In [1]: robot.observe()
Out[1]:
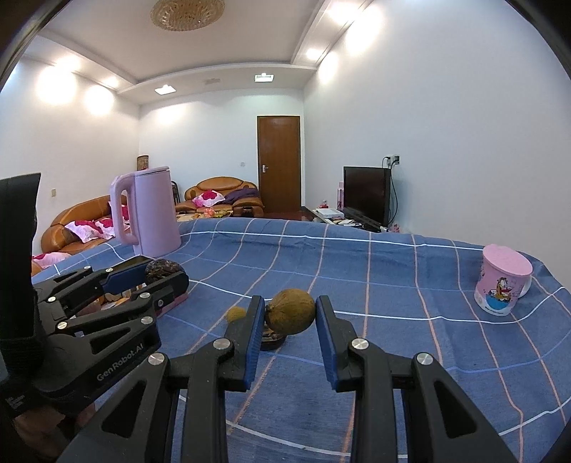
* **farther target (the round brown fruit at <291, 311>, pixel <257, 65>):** pixel <257, 65>
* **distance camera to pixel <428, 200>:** 1.2 m
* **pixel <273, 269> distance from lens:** 0.4 m
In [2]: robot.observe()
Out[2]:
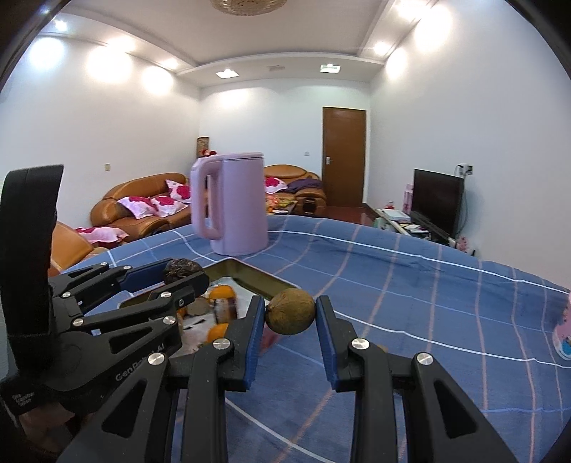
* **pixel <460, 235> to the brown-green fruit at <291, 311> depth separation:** 1.2 m
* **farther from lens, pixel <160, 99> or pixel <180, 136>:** pixel <180, 136>
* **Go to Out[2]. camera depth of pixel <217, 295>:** 0.3 m
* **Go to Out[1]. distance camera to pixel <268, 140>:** 4.1 m
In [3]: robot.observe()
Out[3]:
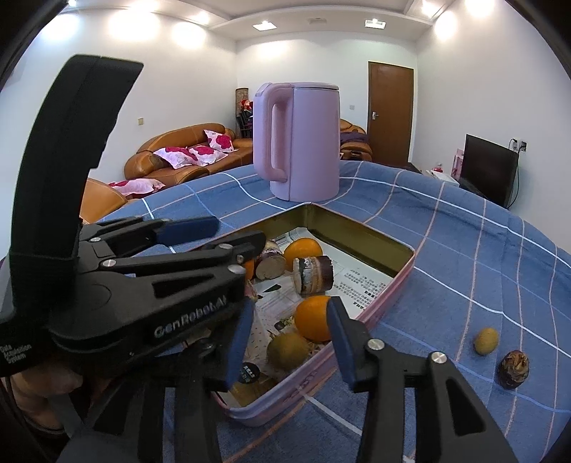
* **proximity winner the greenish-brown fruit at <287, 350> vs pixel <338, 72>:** the greenish-brown fruit at <287, 350>
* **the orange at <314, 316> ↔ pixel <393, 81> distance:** 4.5 m
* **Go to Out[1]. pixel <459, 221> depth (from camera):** 0.9 m
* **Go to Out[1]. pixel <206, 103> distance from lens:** 3.6 m
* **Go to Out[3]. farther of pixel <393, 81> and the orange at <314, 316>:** pixel <393, 81>
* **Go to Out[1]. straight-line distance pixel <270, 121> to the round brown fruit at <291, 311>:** 4.6 m
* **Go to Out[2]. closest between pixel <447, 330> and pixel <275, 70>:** pixel <447, 330>
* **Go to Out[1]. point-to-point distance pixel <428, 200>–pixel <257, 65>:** 3.4 m
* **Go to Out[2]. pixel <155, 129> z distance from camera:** 2.7 m
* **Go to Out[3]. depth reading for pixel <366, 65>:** 2.8 m
